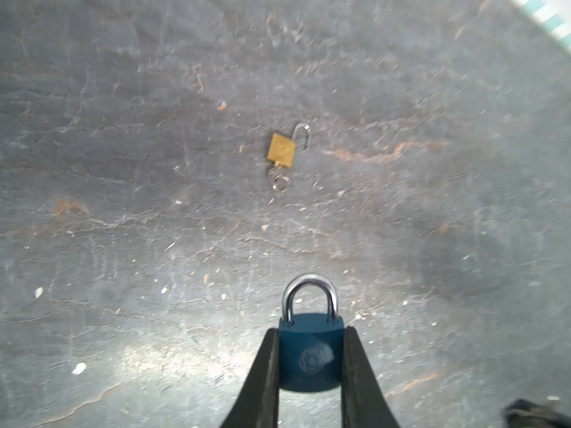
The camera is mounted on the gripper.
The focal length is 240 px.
Question: Is the spot at (x=221, y=266) less than 10 cm out from the lens? Yes or no?
Answer: No.

Question: Say whether the spot at (x=251, y=287) is located less than 12 cm from the camera that shot this. Yes or no?
Answer: No.

Question: I want to know how far the spot at (x=82, y=185) is from the spot at (x=221, y=266).
Answer: 12.0 cm.

Question: the depth at the spot at (x=163, y=235)?
Answer: 21.1 cm.

